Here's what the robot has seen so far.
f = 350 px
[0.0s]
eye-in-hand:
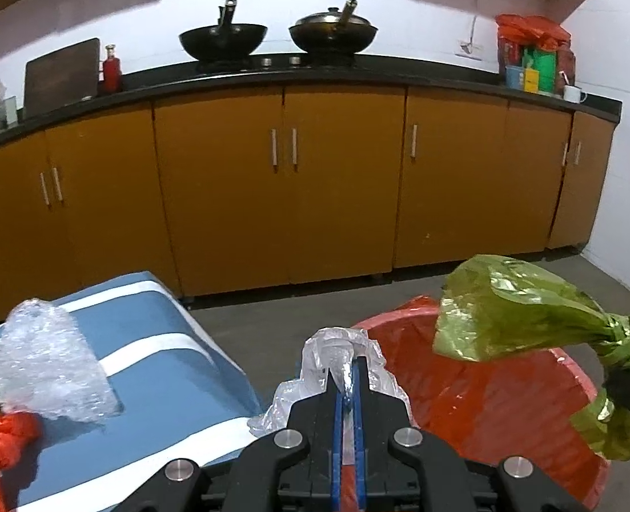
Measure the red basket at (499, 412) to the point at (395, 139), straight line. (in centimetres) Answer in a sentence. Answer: The straight-line distance between the red basket at (499, 412) and the point at (395, 139) is 90.3 cm.
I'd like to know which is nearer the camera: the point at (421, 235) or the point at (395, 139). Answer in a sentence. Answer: Comparing how far the point at (421, 235) and the point at (395, 139) are from the camera, the nearer is the point at (395, 139).
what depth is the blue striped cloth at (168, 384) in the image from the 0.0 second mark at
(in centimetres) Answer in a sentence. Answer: The camera sees the blue striped cloth at (168, 384) in the image from the 0.0 second mark at a depth of 27.7 cm.
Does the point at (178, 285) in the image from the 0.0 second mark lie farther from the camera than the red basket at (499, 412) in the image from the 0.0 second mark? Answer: Yes
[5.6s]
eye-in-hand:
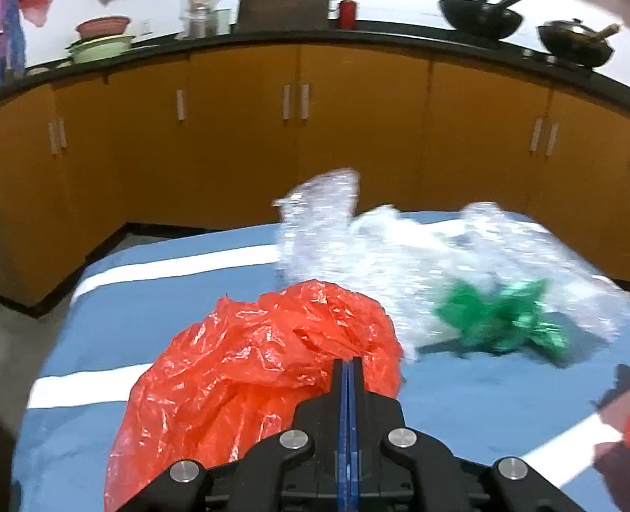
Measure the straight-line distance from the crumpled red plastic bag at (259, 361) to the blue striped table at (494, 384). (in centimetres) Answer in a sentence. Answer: The direct distance between the crumpled red plastic bag at (259, 361) and the blue striped table at (494, 384) works out to 16.3 cm.
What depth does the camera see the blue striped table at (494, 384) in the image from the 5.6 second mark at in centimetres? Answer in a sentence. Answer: The estimated depth of the blue striped table at (494, 384) in the image from the 5.6 second mark from the camera is 19.9 cm.
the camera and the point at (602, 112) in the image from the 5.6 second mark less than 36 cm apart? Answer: No
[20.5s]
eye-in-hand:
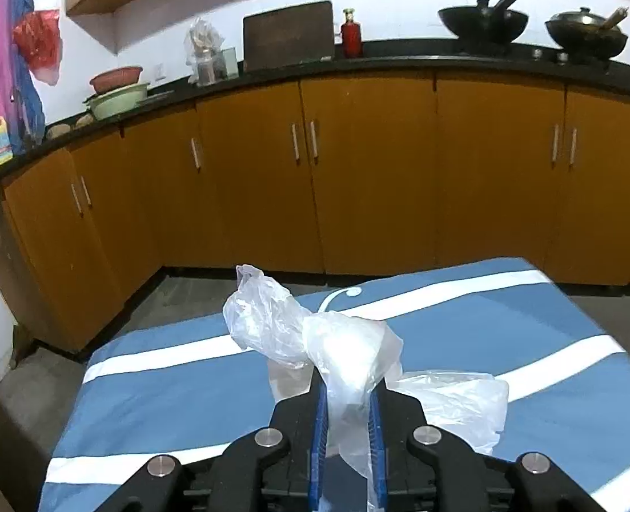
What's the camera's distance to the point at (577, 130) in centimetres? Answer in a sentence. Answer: The point at (577, 130) is at a depth of 74.7 cm.
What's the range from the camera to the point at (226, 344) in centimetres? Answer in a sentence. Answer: The point at (226, 344) lies at roughly 34.7 cm from the camera.
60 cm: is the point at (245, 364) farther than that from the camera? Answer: No
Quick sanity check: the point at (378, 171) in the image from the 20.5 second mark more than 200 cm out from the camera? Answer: No
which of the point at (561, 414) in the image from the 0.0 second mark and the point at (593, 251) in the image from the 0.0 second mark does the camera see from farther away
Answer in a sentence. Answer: Measured from the camera, the farther of the point at (561, 414) in the image from the 0.0 second mark and the point at (593, 251) in the image from the 0.0 second mark is the point at (593, 251) in the image from the 0.0 second mark.
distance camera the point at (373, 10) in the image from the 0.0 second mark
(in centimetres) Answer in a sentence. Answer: The distance between the lens and the point at (373, 10) in the image from the 0.0 second mark is 131.2 cm.
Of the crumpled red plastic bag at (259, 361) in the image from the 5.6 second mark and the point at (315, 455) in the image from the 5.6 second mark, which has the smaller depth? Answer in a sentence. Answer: Between the point at (315, 455) in the image from the 5.6 second mark and the crumpled red plastic bag at (259, 361) in the image from the 5.6 second mark, the nearer to the camera turns out to be the point at (315, 455) in the image from the 5.6 second mark.
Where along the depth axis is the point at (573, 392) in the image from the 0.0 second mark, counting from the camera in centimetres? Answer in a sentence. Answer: From the lens, the point at (573, 392) in the image from the 0.0 second mark is about 25.2 cm away.
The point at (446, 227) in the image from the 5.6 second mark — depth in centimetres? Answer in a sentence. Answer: The z-distance from the camera to the point at (446, 227) in the image from the 5.6 second mark is 37.6 cm.
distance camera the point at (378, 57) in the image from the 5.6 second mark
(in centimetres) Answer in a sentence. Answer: The point at (378, 57) in the image from the 5.6 second mark lies at roughly 88.1 cm from the camera.
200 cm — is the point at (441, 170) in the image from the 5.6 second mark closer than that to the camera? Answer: Yes
